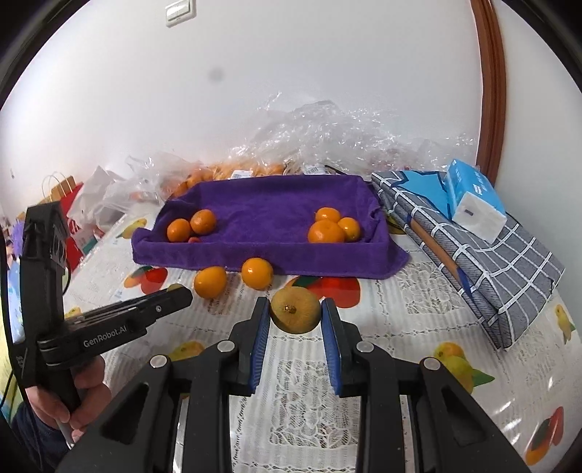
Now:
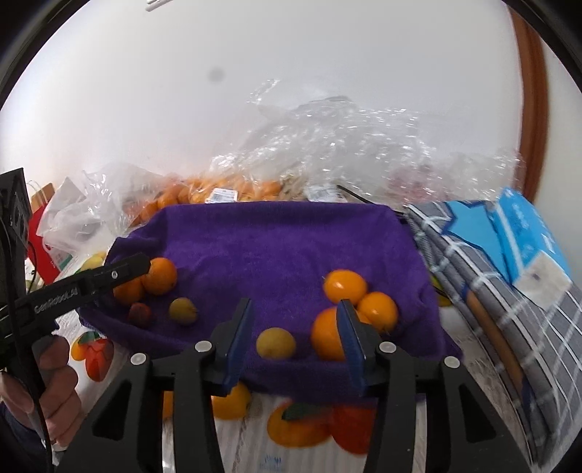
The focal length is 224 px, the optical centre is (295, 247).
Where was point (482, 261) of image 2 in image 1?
[421, 201]
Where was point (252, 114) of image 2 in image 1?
[260, 115]
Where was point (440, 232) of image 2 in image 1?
[390, 185]
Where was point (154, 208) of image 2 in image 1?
[184, 187]
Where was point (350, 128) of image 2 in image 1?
[333, 124]
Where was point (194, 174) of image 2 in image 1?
[215, 162]
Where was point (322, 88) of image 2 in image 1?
[312, 95]
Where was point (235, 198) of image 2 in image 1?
[251, 175]
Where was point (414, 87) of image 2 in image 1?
[383, 90]
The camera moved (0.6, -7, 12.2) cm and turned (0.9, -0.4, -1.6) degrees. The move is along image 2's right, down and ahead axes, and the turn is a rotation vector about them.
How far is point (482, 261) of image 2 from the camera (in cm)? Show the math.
Same point in image 1: (421, 201)
Lens distortion: too large to triangulate
Estimated depth ≈ 16.0 cm
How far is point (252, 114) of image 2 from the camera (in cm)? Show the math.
Same point in image 1: (260, 115)
Lens distortion: too large to triangulate
Estimated depth ≈ 34.8 cm
